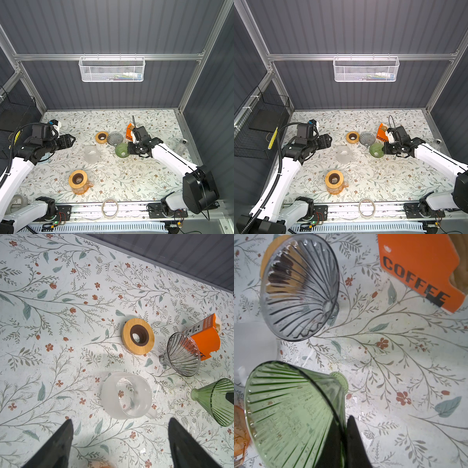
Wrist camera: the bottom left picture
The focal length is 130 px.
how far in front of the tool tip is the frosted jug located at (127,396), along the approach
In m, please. 0.194 meters
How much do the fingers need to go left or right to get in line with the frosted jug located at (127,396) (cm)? right by 2.2 centimeters
